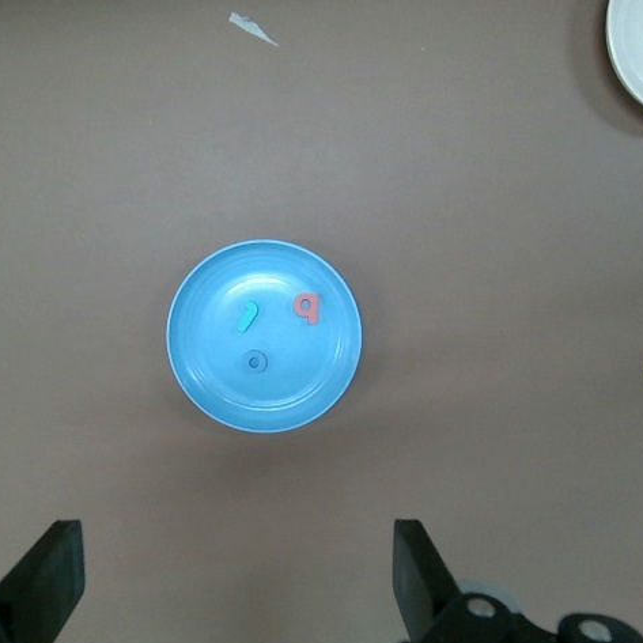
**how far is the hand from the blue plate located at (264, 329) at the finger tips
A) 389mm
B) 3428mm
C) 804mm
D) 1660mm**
A

